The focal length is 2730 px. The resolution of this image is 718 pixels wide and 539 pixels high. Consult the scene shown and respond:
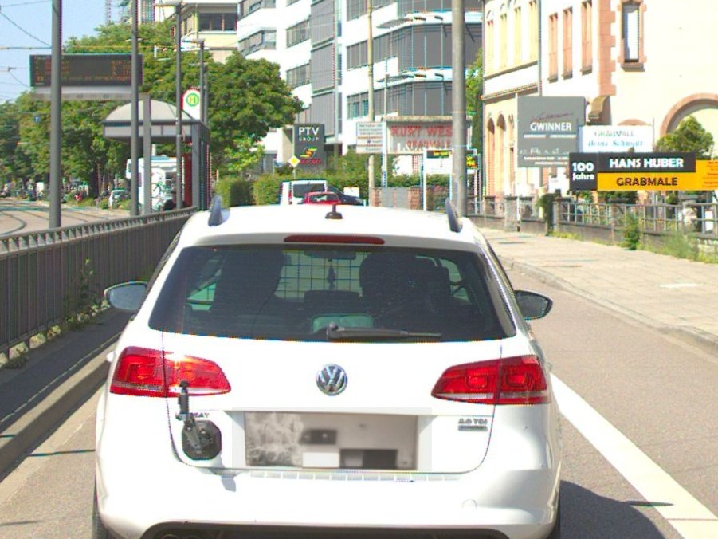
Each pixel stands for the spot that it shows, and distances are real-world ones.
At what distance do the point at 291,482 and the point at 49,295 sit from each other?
43.2ft

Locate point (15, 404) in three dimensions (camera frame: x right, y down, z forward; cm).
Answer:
(-222, 86, 1768)

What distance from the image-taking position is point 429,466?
29.9ft

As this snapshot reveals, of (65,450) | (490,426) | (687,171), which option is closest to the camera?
(490,426)

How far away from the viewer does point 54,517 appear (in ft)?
42.8

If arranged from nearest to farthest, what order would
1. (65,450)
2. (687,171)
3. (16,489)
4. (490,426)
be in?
(490,426) → (16,489) → (65,450) → (687,171)

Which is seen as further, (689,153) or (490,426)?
(689,153)

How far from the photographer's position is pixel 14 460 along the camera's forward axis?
47.2ft

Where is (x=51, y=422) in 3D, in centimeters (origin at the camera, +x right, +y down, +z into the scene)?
(-186, 92, 1656)

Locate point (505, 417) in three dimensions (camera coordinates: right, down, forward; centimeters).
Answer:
(48, 48, 902)

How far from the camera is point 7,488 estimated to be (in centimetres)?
1375

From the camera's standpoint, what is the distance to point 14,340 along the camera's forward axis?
19.8 metres

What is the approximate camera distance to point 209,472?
9.10 m

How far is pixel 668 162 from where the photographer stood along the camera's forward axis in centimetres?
7190

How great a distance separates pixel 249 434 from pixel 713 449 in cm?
796

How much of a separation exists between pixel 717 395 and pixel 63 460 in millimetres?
6852

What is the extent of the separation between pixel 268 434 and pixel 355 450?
0.29 m

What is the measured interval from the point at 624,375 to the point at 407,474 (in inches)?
537

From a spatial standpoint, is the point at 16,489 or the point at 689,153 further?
the point at 689,153

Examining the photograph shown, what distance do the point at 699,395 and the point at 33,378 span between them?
507cm

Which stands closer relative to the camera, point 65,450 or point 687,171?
point 65,450

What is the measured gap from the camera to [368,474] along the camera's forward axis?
9233 millimetres

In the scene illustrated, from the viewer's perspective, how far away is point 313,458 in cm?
917
